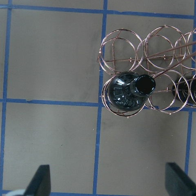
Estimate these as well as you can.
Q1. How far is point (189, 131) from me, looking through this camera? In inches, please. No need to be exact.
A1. Roughly 19 in from the viewpoint.

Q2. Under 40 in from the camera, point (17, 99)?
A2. Yes

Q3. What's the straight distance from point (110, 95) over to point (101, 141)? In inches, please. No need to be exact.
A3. About 8 in.

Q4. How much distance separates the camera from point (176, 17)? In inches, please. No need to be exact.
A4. 19 in.

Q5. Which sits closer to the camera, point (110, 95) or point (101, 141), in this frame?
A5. It looks like point (110, 95) is nearer.

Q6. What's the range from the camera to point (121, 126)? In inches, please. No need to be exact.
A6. Looks like 19 in.

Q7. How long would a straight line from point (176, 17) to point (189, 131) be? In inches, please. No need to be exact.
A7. My estimate is 12 in.

